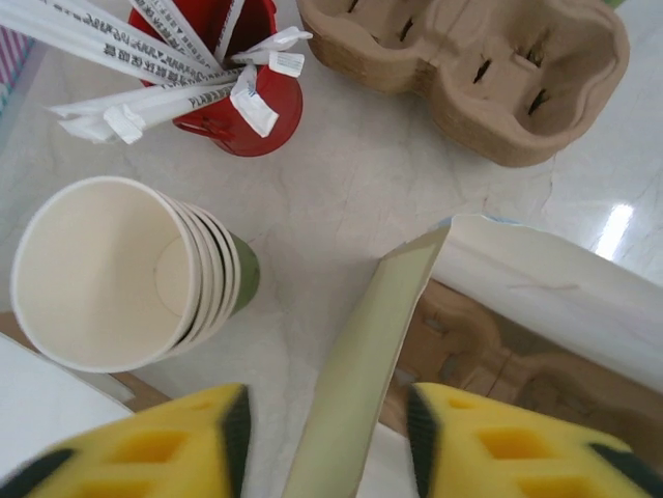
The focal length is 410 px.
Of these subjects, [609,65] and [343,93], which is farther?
[343,93]

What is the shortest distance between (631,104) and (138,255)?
39.6 cm

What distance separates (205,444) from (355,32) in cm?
26.8

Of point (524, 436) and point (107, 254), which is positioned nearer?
point (524, 436)

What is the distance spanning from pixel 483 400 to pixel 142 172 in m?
0.360

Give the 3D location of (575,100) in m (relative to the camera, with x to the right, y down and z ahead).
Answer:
(0.157, -0.094, 0.253)

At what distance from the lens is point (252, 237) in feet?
1.152

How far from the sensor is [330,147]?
0.350 metres

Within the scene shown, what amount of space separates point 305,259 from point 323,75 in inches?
6.37

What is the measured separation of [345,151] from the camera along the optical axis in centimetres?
34.8

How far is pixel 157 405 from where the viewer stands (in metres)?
0.327

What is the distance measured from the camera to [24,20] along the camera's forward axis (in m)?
0.199

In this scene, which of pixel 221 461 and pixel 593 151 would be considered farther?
pixel 593 151

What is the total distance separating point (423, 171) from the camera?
0.342 m

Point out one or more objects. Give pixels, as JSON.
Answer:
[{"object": "cardboard carrier", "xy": [486, 363]}]

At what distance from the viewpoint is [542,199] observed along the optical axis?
0.332 m

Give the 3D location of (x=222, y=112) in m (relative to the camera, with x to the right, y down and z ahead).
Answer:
(-0.065, -0.086, 0.254)

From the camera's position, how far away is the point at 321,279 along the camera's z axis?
34.4 centimetres
